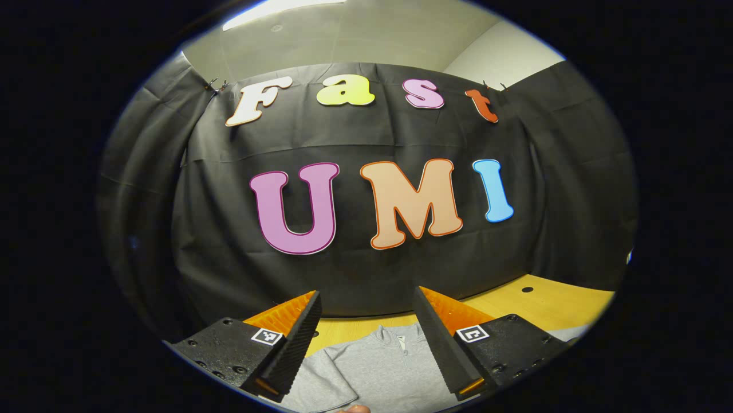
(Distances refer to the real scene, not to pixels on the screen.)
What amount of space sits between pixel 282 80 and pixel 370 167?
68.4 centimetres

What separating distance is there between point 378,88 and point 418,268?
0.810 meters

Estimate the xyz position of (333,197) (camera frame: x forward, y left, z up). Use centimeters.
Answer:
(56.6, 10.1, 4.1)

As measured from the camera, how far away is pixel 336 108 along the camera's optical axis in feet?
1.940

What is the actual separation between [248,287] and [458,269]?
77.6cm

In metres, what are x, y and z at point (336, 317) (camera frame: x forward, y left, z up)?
(0.560, 0.108, -0.452)

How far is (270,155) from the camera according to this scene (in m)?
0.562

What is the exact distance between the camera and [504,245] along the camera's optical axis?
22.19 inches

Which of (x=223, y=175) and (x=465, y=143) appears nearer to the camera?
(x=223, y=175)

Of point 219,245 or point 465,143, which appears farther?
point 465,143

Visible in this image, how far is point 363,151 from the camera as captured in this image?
0.584 metres

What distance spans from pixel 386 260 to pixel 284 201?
0.400 metres

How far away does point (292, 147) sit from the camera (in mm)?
572

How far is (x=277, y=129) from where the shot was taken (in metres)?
0.574

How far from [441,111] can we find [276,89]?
73.7 centimetres

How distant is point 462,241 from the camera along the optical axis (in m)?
0.578

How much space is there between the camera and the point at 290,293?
546 mm

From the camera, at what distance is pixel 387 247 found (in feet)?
1.874

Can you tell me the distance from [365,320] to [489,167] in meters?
0.812

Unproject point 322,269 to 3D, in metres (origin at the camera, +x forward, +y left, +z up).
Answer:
(0.556, 0.142, -0.225)
